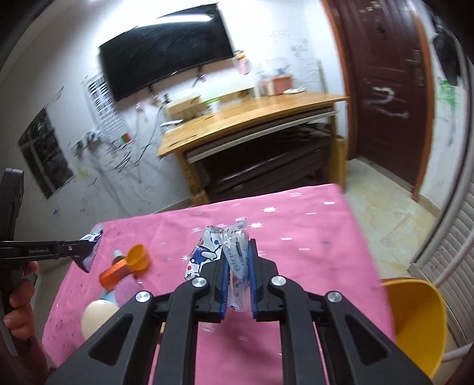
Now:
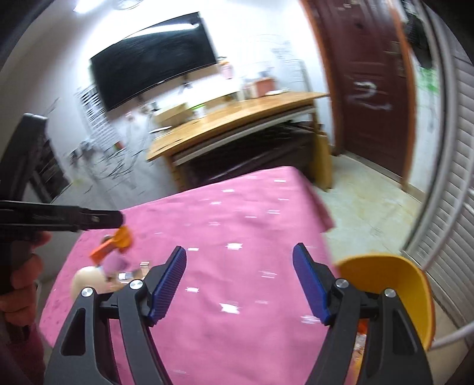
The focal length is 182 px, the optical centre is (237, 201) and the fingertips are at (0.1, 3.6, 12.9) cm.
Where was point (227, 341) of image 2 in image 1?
out of view
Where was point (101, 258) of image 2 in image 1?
[114, 283]
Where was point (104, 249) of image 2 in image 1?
[117, 273]
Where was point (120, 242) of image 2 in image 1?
[136, 265]
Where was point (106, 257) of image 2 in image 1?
[119, 283]
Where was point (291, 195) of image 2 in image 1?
[342, 223]
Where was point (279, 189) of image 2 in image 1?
[329, 214]
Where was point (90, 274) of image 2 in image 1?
[101, 308]
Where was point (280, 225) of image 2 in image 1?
[337, 262]
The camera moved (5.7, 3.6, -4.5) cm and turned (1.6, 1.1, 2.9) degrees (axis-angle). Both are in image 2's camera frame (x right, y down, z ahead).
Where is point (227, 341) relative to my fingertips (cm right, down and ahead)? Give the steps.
Match in image 1: out of view, so can't triangulate
Depth ≈ 12.4 cm
Right of the camera ≈ -0.9 cm
Down from the camera ≈ 12.1 cm
From the fingertips = (right, down, depth) - fingertips = (-0.9, 12.1, 12.4) - (0.1, 3.6, 12.9) = (-1.0, 8.5, -0.5) cm
Would closing now pinch that exact spot? no
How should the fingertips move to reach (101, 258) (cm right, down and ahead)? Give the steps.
Match in image 1: (114, 283)
Lens distortion: too large to triangulate
Depth ≈ 23.8 cm
Right of the camera ≈ -23.6 cm
Down from the camera ≈ 9.8 cm
From the fingertips = (right, down, depth) - fingertips = (-23.6, 9.8, 23.8) - (0.1, 3.6, 12.9) = (-23.7, 6.2, 10.9) cm
Would closing now pinch that exact spot? no
